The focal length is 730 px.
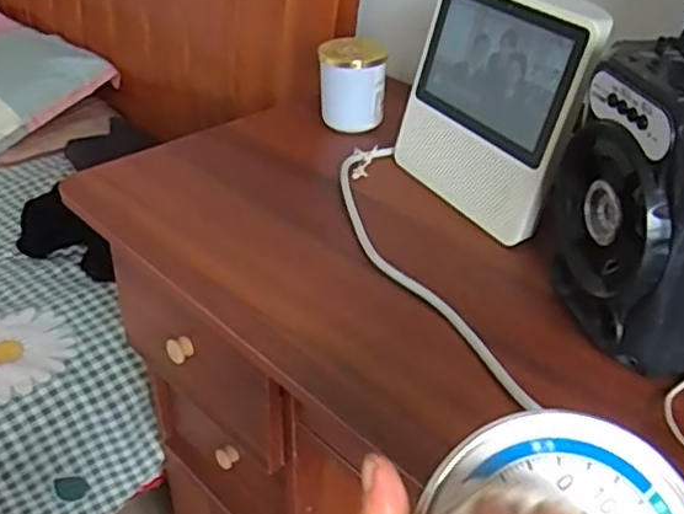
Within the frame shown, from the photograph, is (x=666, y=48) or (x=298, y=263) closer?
(x=666, y=48)

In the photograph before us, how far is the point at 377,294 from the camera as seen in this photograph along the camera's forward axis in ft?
1.846

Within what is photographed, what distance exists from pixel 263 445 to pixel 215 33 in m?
0.710

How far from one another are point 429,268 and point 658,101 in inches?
8.96

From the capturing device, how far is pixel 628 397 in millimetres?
464

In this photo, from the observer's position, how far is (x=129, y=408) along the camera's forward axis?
872 mm

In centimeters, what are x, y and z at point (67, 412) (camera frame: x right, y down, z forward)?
(-31.2, 17.7, 83.0)

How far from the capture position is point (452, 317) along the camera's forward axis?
0.537 m

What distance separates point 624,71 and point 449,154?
0.796ft

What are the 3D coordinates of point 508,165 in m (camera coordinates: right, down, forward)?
(0.141, -0.077, 0.612)

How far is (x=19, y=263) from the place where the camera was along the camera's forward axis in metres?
1.009

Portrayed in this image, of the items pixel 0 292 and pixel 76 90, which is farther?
pixel 76 90

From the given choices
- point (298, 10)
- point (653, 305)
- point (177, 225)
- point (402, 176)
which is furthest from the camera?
point (298, 10)

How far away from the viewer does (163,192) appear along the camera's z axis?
2.235 ft

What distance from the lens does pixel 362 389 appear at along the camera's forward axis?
481 mm

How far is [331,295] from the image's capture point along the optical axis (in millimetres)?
565

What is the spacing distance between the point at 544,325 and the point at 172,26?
0.868 metres

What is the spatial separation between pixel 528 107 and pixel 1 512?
28.00 inches

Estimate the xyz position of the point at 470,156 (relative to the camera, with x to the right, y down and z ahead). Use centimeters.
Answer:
(11.5, -9.0, 64.9)

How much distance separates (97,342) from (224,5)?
51.0 cm

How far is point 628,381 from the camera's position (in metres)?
0.478

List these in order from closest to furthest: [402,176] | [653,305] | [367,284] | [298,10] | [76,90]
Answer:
1. [653,305]
2. [367,284]
3. [402,176]
4. [298,10]
5. [76,90]
